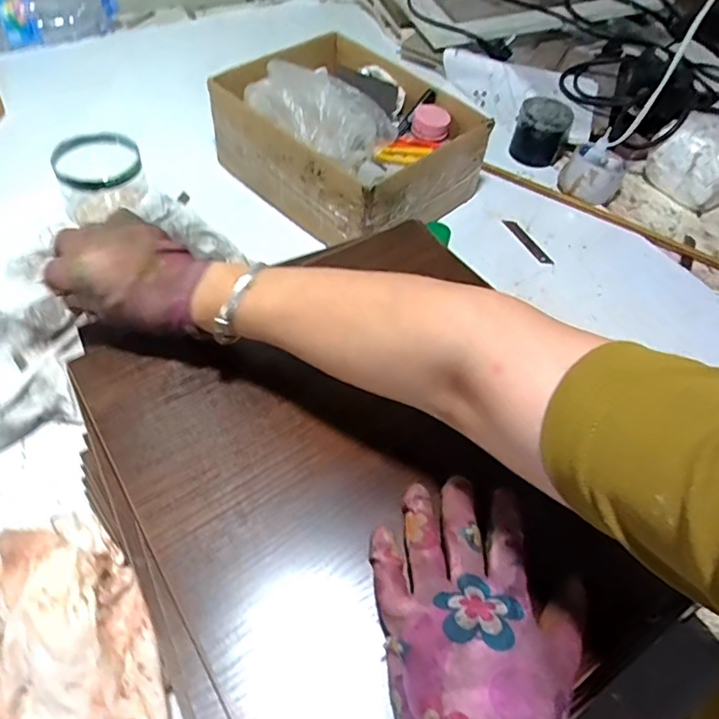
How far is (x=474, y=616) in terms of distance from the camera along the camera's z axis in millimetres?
289

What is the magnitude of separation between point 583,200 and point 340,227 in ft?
1.372

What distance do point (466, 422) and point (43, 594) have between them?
0.331m

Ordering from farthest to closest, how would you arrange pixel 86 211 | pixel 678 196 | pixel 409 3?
pixel 409 3, pixel 678 196, pixel 86 211

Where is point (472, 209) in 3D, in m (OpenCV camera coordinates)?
(0.175, -0.233, 0.849)

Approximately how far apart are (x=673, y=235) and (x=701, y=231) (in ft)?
0.144

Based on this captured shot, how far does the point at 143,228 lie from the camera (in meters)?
0.422

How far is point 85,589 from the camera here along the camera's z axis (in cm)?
38.9

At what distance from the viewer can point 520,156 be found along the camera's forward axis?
0.943 metres

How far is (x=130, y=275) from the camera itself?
1.260 feet

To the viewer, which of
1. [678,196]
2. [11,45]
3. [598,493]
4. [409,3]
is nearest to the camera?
[598,493]

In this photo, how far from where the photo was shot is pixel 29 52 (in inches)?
40.38

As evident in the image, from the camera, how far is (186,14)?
1219mm

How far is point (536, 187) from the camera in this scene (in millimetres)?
879

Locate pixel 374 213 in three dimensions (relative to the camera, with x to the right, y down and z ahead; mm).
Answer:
(18, -180, 676)

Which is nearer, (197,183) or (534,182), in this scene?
(534,182)

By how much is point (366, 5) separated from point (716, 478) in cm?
140.5

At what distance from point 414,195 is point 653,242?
370mm

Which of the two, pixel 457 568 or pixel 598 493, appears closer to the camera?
pixel 598 493

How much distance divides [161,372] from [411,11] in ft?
3.525

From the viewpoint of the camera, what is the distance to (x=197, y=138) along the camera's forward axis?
3.569 ft

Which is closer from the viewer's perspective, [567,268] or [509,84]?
[567,268]

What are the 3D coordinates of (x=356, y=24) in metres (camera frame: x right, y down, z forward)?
(-0.008, -0.758, 1.238)
